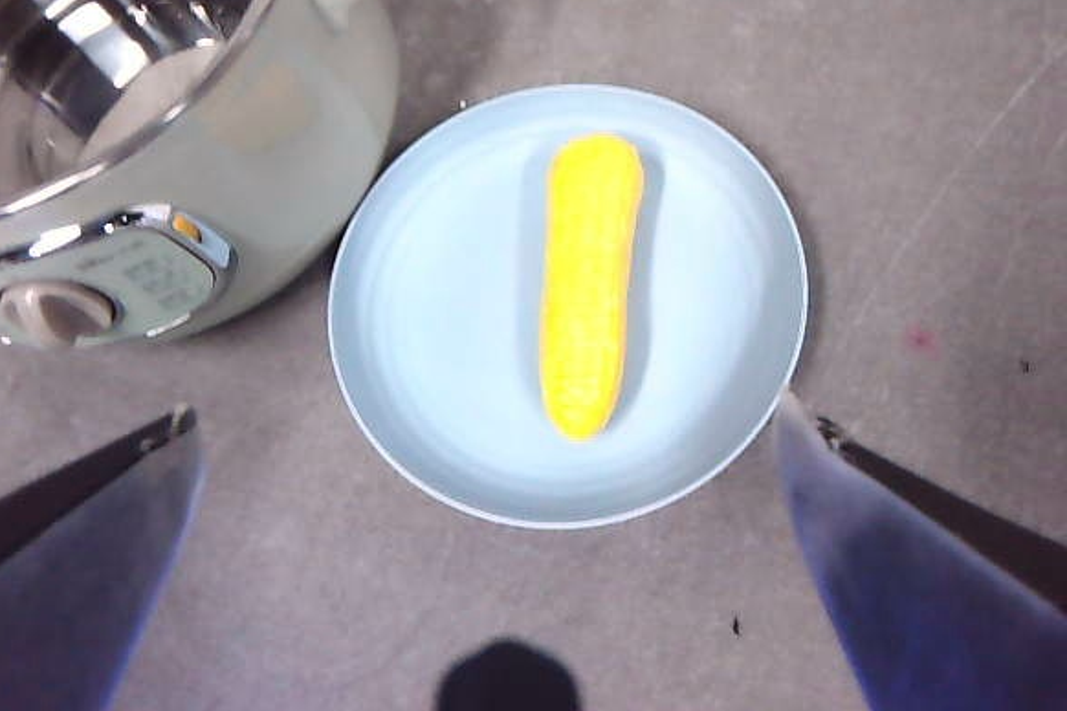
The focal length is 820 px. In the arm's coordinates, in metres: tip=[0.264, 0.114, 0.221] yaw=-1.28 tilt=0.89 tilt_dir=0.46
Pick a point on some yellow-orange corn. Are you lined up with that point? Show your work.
Yellow-orange corn: pixel (591, 283)
Going straight down, the gripper lands at: (593, 600)
Gap right in the image ≈ 0.008 m
Gap up in the image ≈ 0.113 m
Image right, in the arm's axes = (cos(yaw), sin(yaw)) = (cos(-1.28), sin(-1.28)) = (0.287, -0.958)
Image up, in the arm's axes = (-sin(yaw), cos(yaw)) = (0.958, 0.287)
Move = gap right × image right + gap up × image up = 0.008 × (0.287, -0.958) + 0.113 × (0.958, 0.287) = (0.111, 0.025) m
Goal = tip + move = (0.264, 0.114) + (0.111, 0.025) = (0.375, 0.139) m
Length of the move = √(0.111² + 0.025²) = 0.114 m
Lined up (within 0.02 m)? 0.114 ≥ 0.02, so no
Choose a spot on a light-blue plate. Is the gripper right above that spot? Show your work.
Light-blue plate: pixel (428, 330)
Going straight down, the gripper lands at: (593, 600)
Gap right in the image ≈ -0.068 m
Gap up in the image ≈ 0.113 m
Image right, in the arm's axes = (cos(yaw), sin(yaw)) = (cos(-1.28), sin(-1.28)) = (0.287, -0.958)
Image up, in the arm's axes = (-sin(yaw), cos(yaw)) = (0.958, 0.287)
Move = gap right × image right + gap up × image up = -0.068 × (0.287, -0.958) + 0.113 × (0.958, 0.287) = (0.089, 0.098) m
Goal = tip + move = (0.264, 0.114) + (0.089, 0.098) = (0.353, 0.212) m
Length of the move = √(0.089² + 0.098²) = 0.132 m
Lined up (within 0.02 m)? 0.132 ≥ 0.02, so no
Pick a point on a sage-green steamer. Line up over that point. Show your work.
Sage-green steamer: pixel (288, 109)
Going straight down, the gripper lands at: (593, 600)
Gap right in the image ≈ -0.101 m
Gap up in the image ≈ 0.165 m
Image right, in the arm's axes = (cos(yaw), sin(yaw)) = (cos(-1.28), sin(-1.28)) = (0.287, -0.958)
Image up, in the arm's axes = (-sin(yaw), cos(yaw)) = (0.958, 0.287)
Move = gap right × image right + gap up × image up = -0.101 × (0.287, -0.958) + 0.165 × (0.958, 0.287) = (0.129, 0.144) m
Goal = tip + move = (0.264, 0.114) + (0.129, 0.144) = (0.393, 0.258) m
Length of the move = √(0.129² + 0.144²) = 0.193 m
Lined up before the move (within 0.02 m)? 0.193 ≥ 0.02, so no
